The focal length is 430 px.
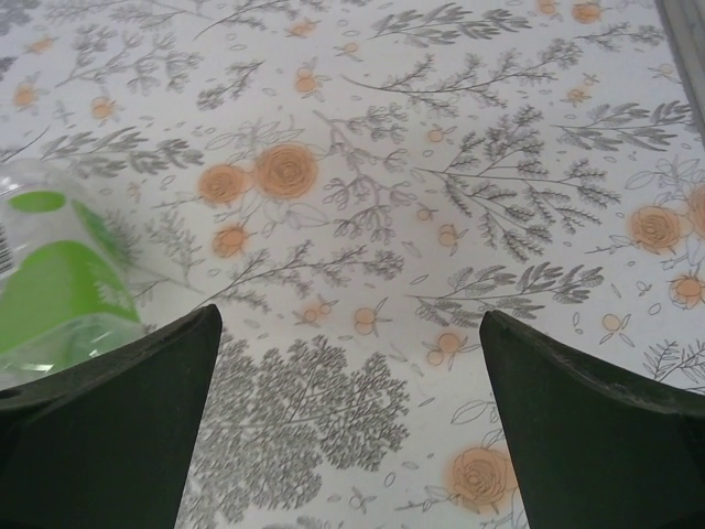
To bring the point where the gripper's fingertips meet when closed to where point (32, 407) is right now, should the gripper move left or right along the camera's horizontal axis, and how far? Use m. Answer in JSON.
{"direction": "left", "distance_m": 0.047}

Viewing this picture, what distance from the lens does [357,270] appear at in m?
0.25

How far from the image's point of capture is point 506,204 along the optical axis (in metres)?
0.26

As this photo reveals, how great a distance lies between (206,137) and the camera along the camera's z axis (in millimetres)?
281

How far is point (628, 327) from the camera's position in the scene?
9.24 inches

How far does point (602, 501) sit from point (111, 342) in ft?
0.75

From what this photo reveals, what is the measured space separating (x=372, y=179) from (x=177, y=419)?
7.41 inches

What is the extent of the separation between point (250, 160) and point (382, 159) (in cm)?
8.4

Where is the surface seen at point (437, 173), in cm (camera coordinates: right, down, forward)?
(5.1, -5.5, 26.6)

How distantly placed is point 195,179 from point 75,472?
22.4 centimetres

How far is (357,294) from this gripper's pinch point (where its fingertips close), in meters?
0.10

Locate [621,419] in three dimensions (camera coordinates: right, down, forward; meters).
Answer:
(0.045, 0.026, 0.072)

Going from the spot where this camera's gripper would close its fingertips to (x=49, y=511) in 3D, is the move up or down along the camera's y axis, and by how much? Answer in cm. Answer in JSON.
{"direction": "down", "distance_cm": 2.1}

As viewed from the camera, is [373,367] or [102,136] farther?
[102,136]

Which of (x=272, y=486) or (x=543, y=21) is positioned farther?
(x=543, y=21)

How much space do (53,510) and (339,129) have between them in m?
0.25

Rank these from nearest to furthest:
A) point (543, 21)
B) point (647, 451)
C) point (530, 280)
point (647, 451) < point (530, 280) < point (543, 21)

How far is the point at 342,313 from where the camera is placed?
243mm

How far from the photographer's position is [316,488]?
0.712ft

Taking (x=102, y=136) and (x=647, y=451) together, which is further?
(x=102, y=136)

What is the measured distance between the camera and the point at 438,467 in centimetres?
21.8

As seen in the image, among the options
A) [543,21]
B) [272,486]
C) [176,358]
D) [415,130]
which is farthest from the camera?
[543,21]

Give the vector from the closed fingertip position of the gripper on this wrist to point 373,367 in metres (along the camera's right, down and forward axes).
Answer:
(0.012, 0.037, 0.085)

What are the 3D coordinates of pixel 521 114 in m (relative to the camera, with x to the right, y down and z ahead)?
(0.107, -0.096, 0.277)

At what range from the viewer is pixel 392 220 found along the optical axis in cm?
25.8

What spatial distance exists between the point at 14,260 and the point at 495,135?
0.27 m

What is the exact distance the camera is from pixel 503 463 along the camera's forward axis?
0.22 metres
